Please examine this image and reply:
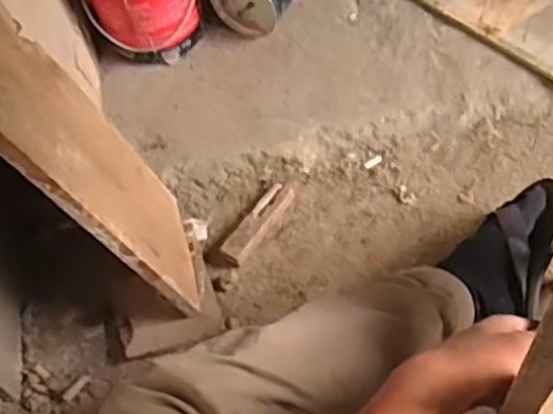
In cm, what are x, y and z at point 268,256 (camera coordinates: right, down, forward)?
(-0.9, 6.5, 92.1)

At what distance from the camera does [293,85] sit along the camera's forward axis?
1.069 meters

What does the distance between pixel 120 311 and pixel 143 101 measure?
0.325 m

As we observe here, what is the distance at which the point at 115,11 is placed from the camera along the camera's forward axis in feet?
3.371

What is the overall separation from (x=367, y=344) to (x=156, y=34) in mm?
611

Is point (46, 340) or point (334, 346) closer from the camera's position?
point (334, 346)

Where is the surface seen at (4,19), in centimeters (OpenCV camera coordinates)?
(-23.3, -16.1, 65.0)

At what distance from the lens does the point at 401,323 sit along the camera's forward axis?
662 mm

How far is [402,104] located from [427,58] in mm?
94

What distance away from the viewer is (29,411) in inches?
32.95

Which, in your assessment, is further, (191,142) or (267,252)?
(191,142)

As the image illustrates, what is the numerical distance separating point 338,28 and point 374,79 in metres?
0.117

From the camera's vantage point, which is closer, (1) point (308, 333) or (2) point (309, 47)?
(1) point (308, 333)

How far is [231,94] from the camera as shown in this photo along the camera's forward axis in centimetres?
105.8

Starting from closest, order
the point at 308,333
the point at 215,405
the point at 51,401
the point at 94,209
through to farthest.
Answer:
the point at 215,405 < the point at 308,333 < the point at 94,209 < the point at 51,401

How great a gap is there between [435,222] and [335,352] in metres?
0.388

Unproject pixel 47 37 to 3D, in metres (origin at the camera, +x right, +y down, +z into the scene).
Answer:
(-0.285, -0.211, 0.938)

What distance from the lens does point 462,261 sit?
30.20 inches

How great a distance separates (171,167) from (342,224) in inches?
9.78

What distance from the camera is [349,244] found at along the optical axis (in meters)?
0.935

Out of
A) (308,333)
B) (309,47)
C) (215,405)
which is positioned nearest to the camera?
(215,405)

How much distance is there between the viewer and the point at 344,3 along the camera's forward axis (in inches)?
44.46

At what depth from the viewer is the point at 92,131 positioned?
0.741 m
